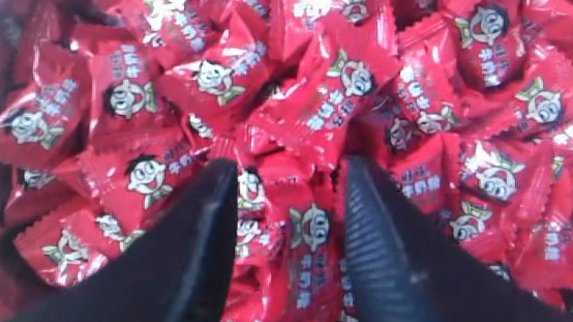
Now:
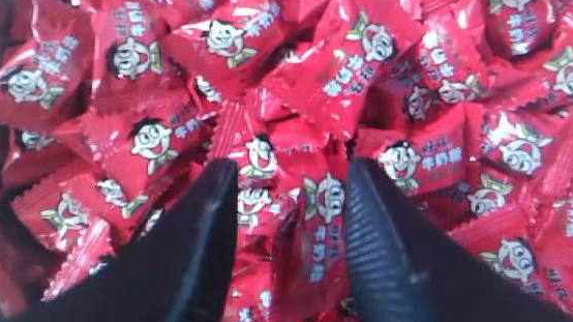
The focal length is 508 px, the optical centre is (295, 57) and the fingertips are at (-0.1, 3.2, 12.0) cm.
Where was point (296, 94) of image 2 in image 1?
[282, 129]
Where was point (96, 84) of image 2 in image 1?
[94, 124]
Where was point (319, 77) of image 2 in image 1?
[302, 112]
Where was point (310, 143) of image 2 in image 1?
[297, 175]
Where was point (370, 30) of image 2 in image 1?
[349, 67]
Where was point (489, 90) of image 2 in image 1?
[464, 120]
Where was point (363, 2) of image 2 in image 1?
[343, 40]
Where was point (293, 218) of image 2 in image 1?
[281, 248]
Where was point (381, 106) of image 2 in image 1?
[363, 138]
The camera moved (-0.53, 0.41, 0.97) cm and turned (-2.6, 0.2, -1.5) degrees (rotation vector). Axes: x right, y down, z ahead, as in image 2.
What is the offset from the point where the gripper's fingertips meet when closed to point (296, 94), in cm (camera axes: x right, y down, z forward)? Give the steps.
Match in image 1: (282, 129)
Lens distortion: small
Corrected for the turn = (282, 129) rotated by (2.6, -0.2, 1.5) degrees = (279, 105)
Parallax in x = 279 − 296 = -17 px
Pixels from centre = 279 − 295 = -16 px
Depth = (focal length × move right − pixels from centre × move ahead) ÷ parallax = (508 × (-0.53) − (-16) × 0.97) ÷ (-17) = (-269.24 − (-15.52)) ÷ (-17) = -253.72 ÷ (-17) = 14.9 cm
Right of the camera = (x − centre x) × depth ÷ focal length = (296 − 295) × 14.9 ÷ 508 = 0.0 cm
Down from the camera = (y − centre y) × depth ÷ focal length = (94 − 57) × 14.9 ÷ 508 = 1.1 cm
From the fingertips = (right, down, depth) − fingertips = (0.0, 1.1, 14.9) − (-0.1, 3.2, 12.0) = (0.1, -2.1, 2.9) cm
Is that point where the fingertips would close? no
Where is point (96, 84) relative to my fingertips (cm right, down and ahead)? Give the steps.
Match in image 1: (94, 124)
Lens distortion: small
Corrected for the turn = (94, 124) rotated by (2.6, -0.2, 1.5) degrees = (92, 95)
Parallax in y = 95 − 84 = 11 px
Pixels from centre = 95 − 57 = 38 px
Depth = (focal length × move down − pixels from centre × move ahead) ÷ parallax = (508 × 0.41 − 38 × 0.97) ÷ 11 = (208.28 − 36.86) ÷ 11 = 171.42 ÷ 11 = 15.6 cm
Right of the camera = (x − centre x) × depth ÷ focal length = (96 − 295) × 15.6 ÷ 508 = -6.1 cm
Down from the camera = (y − centre y) × depth ÷ focal length = (84 − 57) × 15.6 ÷ 508 = 0.8 cm
From the fingertips = (right, down, depth) − fingertips = (-6.1, 0.8, 15.6) − (-0.1, 3.2, 12.0) = (-6.0, -2.4, 3.6) cm
Is that point where the fingertips would close? no
